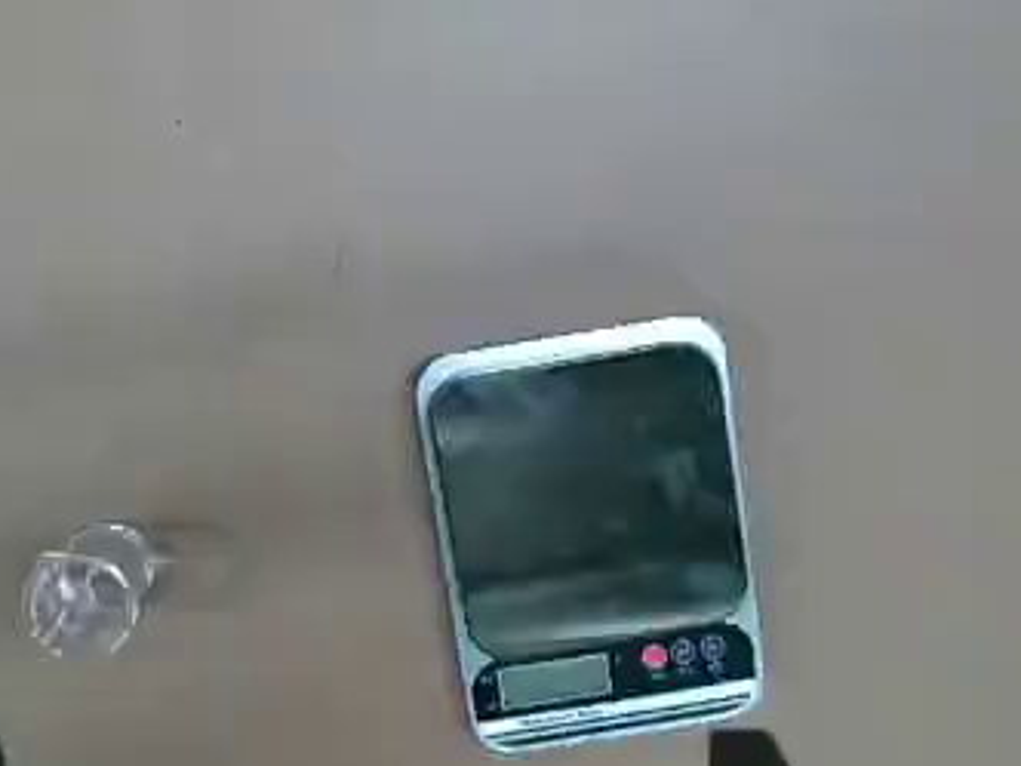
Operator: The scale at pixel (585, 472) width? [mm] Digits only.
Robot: 142
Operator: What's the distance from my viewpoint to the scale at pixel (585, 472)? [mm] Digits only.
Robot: 552
